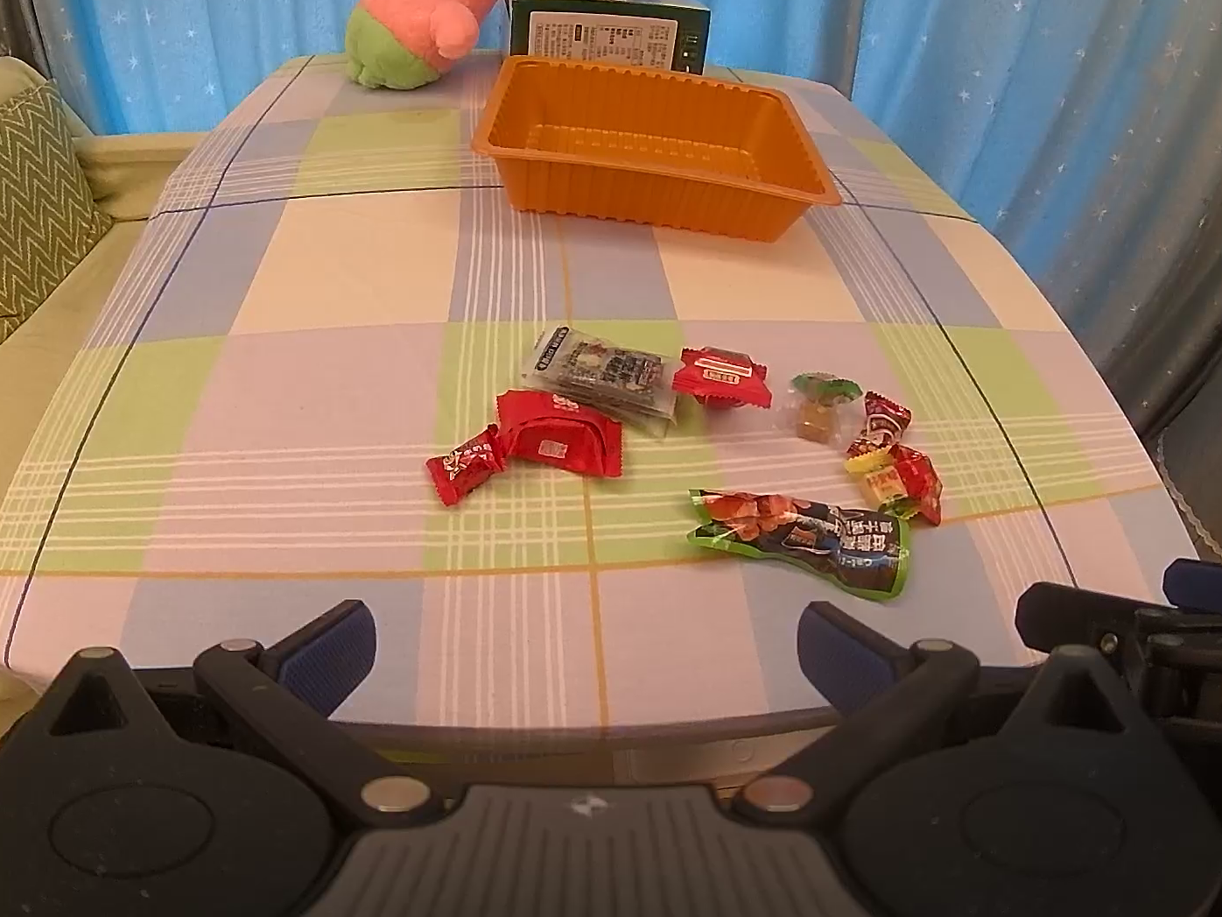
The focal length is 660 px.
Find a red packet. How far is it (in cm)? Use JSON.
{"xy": [553, 429], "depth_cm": 31.8}
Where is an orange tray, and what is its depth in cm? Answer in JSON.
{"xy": [665, 168], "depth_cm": 42.4}
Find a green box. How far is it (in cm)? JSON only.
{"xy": [650, 22], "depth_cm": 56.1}
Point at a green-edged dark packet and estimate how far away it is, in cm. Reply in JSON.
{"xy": [860, 552], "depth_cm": 29.3}
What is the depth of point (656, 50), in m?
0.586
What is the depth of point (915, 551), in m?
0.317
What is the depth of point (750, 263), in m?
0.471
